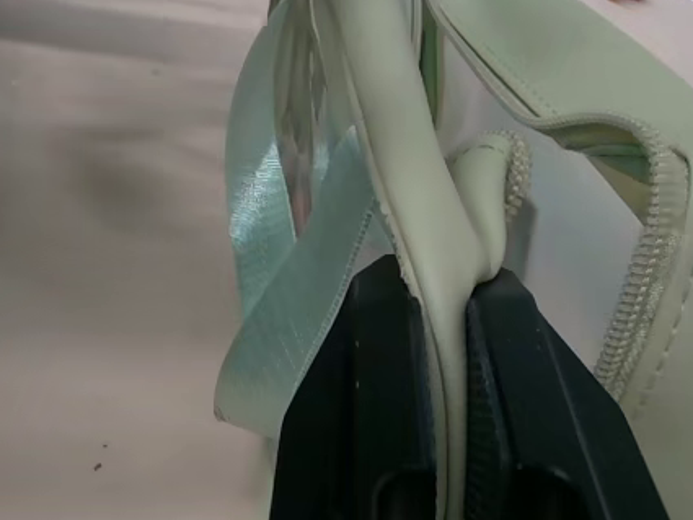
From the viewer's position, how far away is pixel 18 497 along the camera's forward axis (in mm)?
219

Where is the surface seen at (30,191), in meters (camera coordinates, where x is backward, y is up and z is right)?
(-0.315, 0.034, -0.154)

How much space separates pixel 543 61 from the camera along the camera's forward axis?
0.381ft

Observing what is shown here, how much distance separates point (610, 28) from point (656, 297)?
63 mm

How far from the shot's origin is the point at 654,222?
81mm

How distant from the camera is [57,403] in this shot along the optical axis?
0.799ft

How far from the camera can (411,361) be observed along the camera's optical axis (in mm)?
69

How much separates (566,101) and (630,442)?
6.2 cm

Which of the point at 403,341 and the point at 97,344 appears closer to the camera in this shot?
the point at 403,341

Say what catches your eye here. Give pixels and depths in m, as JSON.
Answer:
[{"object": "toothed zipper track", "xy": [649, 258], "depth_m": 0.080}]

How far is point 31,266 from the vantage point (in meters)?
0.28

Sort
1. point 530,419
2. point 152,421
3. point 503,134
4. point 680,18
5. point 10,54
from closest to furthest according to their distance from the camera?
1. point 530,419
2. point 503,134
3. point 152,421
4. point 10,54
5. point 680,18

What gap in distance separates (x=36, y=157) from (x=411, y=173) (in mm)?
301

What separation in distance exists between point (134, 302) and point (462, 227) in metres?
0.23

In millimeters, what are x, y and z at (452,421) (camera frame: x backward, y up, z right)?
(-74, -18, 12)

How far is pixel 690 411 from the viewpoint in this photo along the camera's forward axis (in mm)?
84

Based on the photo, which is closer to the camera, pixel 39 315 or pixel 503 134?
pixel 503 134

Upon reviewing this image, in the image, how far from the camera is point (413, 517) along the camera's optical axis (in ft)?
0.20
